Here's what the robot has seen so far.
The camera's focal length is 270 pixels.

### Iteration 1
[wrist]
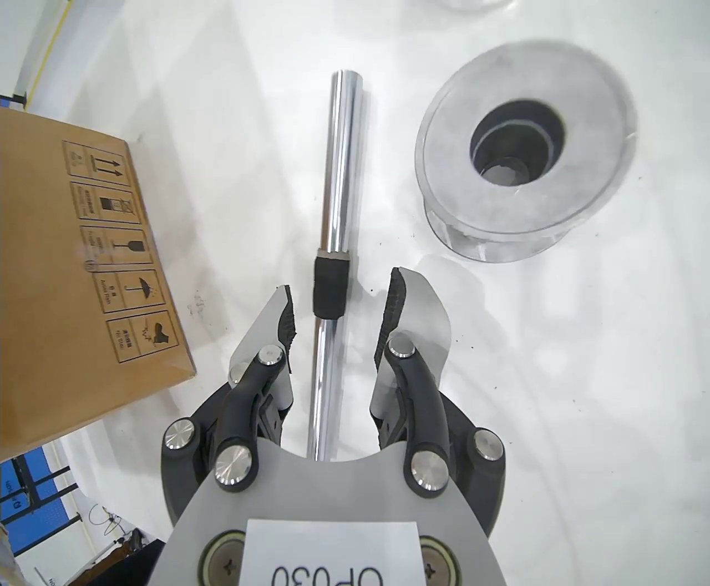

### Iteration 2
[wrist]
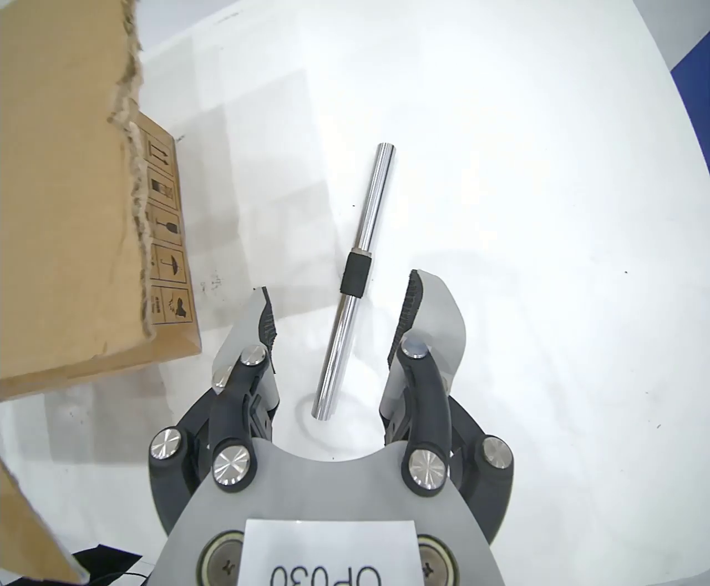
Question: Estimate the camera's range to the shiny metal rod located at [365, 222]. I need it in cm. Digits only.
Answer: 20

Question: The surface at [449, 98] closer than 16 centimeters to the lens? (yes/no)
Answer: No

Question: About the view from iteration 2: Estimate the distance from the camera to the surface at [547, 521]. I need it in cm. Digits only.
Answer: 17

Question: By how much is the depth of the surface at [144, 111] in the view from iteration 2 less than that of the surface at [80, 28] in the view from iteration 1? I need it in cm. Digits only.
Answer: 132


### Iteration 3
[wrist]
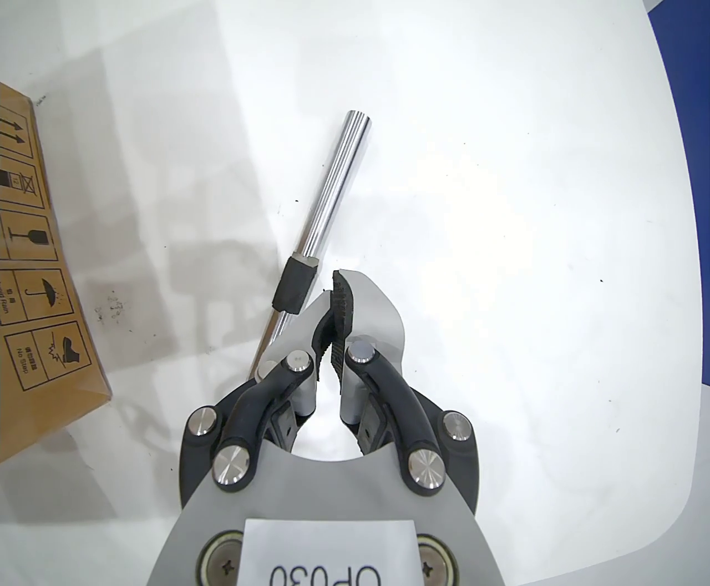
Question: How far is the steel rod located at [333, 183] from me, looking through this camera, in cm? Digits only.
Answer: 15

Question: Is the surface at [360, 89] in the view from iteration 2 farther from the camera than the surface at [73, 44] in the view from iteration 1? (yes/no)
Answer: No

